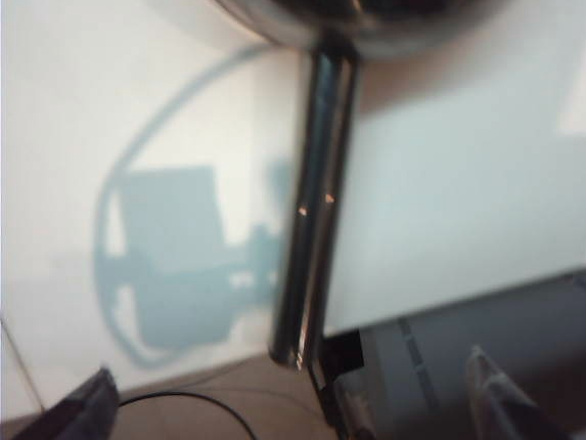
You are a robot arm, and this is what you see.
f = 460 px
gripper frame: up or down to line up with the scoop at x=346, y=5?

up

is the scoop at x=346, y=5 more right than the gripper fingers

yep

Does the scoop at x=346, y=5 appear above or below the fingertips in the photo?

above

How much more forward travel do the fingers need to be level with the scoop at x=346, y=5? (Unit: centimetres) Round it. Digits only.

6

